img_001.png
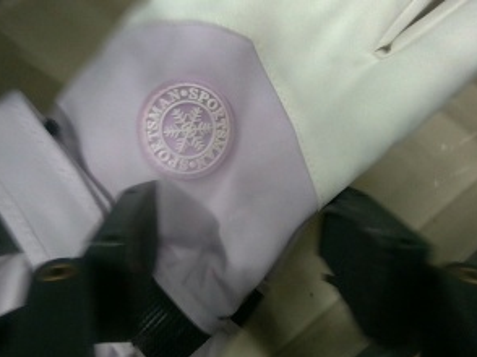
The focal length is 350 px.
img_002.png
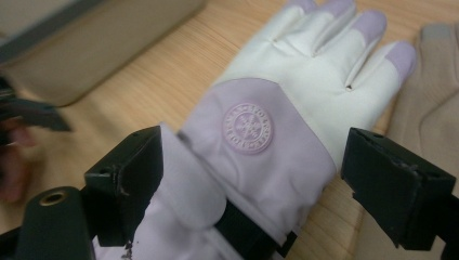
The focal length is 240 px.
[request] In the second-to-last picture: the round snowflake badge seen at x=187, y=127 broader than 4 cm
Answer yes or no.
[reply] No.
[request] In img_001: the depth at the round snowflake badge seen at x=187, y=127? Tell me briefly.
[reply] Somewhere near 9.4 cm.
